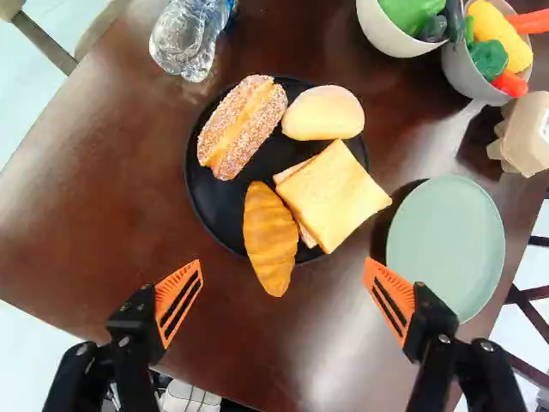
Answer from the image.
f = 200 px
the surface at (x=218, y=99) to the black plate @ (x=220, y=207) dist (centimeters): 13.8
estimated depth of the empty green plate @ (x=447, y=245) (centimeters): 34.7
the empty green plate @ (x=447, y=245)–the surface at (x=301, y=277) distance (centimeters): 26.3
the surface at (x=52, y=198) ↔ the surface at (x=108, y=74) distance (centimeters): 16.1
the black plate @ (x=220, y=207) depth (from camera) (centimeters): 26.6
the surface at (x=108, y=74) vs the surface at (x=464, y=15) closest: surface at (x=108, y=74)
